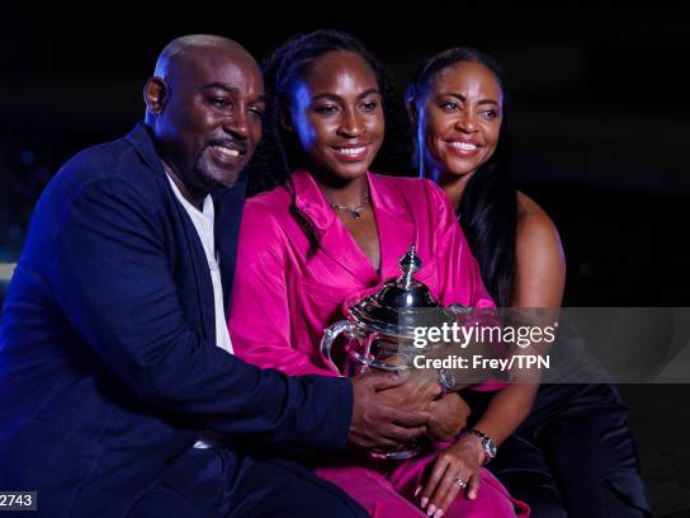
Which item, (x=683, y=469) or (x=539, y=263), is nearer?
(x=539, y=263)

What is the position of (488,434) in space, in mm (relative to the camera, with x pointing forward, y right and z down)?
(2705, 356, 435)

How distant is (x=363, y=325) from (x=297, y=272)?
0.28m

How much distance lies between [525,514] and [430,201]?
0.83 m

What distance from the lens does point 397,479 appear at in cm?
254

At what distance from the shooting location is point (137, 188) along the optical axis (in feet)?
7.14

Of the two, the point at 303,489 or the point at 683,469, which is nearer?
the point at 303,489

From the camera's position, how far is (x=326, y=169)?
2.72 m

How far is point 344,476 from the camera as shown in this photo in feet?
8.13

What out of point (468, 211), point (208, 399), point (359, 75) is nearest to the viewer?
point (208, 399)

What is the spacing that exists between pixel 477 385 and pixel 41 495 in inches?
46.7

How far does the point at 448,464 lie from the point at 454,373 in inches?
12.1

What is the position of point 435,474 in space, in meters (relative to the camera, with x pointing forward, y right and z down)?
(2.43, 0.20, 0.48)

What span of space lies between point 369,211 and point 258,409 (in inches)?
30.0

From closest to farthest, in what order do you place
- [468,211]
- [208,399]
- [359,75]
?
[208,399] → [359,75] → [468,211]

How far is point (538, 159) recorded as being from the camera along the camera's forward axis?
10.5m

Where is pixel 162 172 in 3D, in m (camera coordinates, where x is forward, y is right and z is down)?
(2.30, -0.38, -0.18)

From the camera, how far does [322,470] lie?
99.3 inches

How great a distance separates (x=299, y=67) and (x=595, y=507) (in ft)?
4.43

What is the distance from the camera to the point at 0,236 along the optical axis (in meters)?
8.23

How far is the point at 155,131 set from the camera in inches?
93.5

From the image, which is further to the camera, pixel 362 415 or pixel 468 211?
pixel 468 211

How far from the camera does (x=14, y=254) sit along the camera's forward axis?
7.73 metres
